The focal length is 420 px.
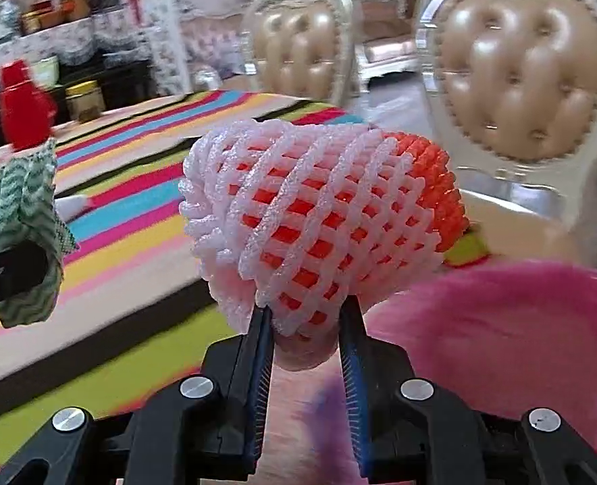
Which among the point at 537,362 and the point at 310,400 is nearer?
the point at 310,400

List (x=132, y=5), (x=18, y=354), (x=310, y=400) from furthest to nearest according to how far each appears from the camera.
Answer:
(x=132, y=5) → (x=18, y=354) → (x=310, y=400)

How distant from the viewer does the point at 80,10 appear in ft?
7.50

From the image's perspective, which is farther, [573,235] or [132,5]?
[132,5]

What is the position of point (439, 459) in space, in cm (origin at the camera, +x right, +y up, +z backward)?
(2.4, -3.7, -6.1)

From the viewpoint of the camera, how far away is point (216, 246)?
0.12 m

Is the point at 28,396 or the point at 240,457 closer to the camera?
the point at 240,457

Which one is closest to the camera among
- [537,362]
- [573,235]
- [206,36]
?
[537,362]

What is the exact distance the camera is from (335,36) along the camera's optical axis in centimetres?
119.4

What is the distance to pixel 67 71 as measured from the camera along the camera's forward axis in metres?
2.35

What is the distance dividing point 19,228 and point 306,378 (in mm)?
169

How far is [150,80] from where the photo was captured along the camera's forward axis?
272.5cm

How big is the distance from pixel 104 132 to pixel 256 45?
0.78 metres

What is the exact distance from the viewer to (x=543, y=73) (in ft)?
2.29

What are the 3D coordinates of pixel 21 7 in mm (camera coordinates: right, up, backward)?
(-1973, 1589, -2093)

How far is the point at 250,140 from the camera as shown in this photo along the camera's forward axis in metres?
0.13

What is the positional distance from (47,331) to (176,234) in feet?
0.53

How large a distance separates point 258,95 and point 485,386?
83.1cm

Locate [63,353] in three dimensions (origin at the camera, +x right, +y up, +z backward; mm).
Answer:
(-174, -85, -266)

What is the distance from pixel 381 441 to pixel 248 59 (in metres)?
1.60

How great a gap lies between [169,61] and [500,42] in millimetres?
2333

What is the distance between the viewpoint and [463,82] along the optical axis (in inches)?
33.71

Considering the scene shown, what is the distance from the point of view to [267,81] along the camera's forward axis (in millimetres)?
1419
